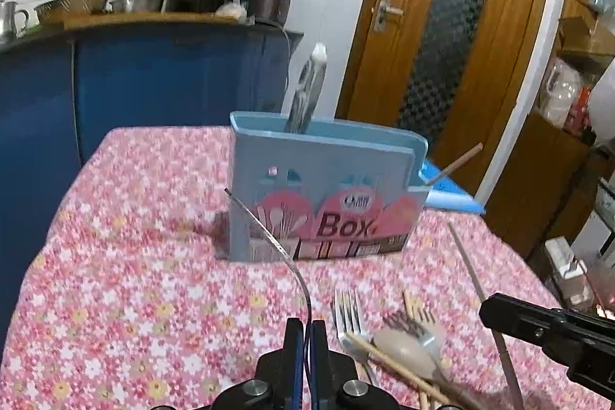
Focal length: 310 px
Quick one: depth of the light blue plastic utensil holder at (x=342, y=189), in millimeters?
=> 237mm
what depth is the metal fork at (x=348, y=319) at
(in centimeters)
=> 23.1cm
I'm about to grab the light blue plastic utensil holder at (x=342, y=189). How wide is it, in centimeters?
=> 13.0cm
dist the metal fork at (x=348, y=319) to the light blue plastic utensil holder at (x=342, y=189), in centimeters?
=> 10.2cm
